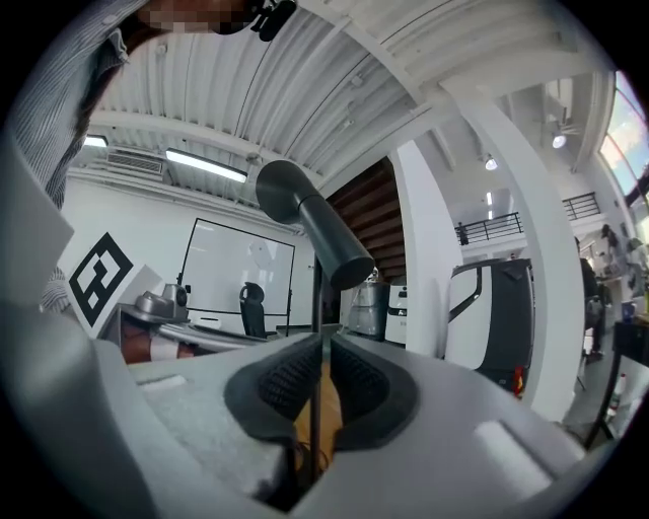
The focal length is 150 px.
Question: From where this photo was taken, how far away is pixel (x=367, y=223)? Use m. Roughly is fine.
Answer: Approximately 2.71 meters.

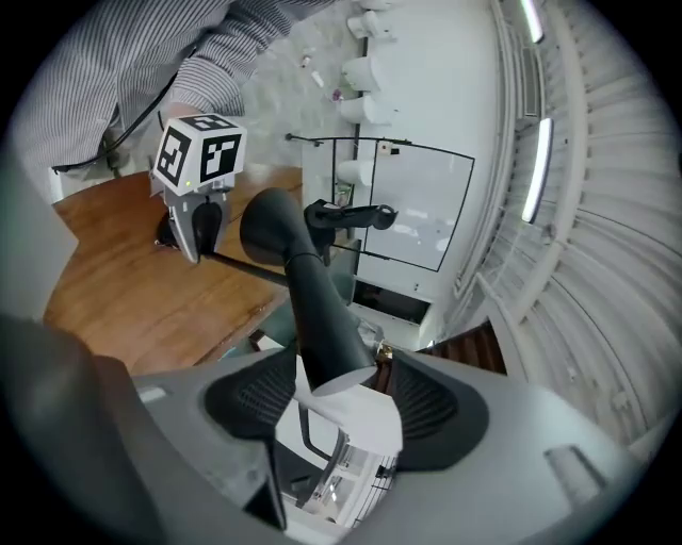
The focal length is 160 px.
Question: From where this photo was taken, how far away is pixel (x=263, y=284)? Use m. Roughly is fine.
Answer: Approximately 0.69 meters.

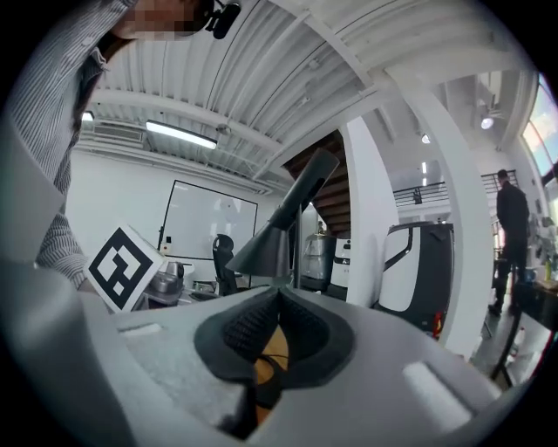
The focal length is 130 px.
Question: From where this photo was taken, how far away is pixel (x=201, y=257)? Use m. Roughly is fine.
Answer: Approximately 1.47 meters.

